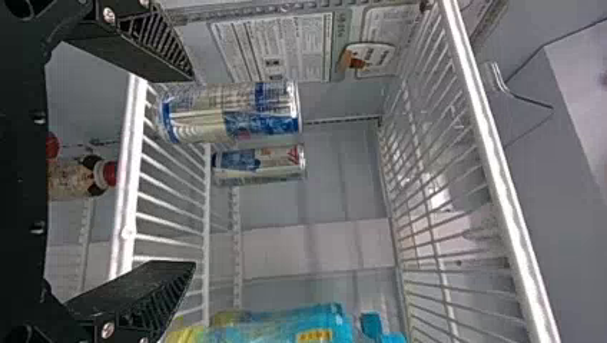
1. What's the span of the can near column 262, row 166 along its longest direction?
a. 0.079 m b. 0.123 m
b
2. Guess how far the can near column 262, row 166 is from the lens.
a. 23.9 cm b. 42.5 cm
b
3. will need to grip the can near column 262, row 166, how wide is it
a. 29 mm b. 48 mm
b
